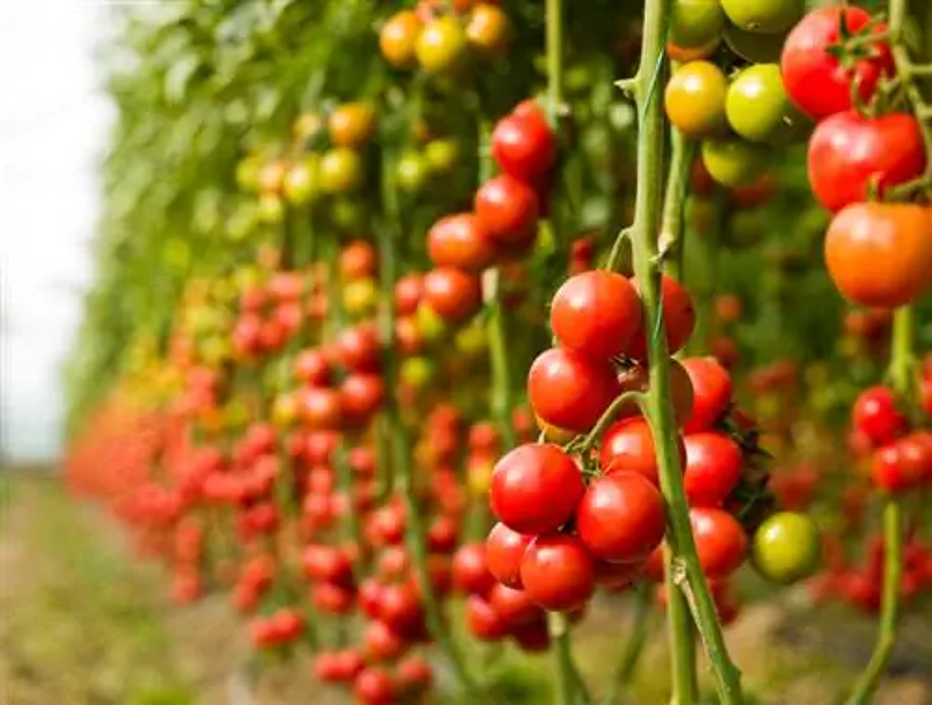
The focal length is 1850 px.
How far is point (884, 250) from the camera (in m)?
0.733
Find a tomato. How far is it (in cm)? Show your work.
Position in the image: (826, 68)
Edge pixels: (796, 103), (869, 13)
Apparent size = sqrt((869 - 796)**2 + (103 - 13)**2) = 116 px
Real size ~ 4.9 cm
Depth = focal length * real size / apparent size = 1850 * 4.9 / 116 = 78.1 cm
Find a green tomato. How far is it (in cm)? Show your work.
Position in the image: (761, 105)
Edge pixels: (744, 69), (780, 142)
Apparent size = sqrt((780 - 744)**2 + (142 - 69)**2) = 81 px
Real size ~ 4.0 cm
Depth = focal length * real size / apparent size = 1850 * 4.0 / 81 = 91.4 cm
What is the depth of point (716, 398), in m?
0.951
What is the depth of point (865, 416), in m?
1.206
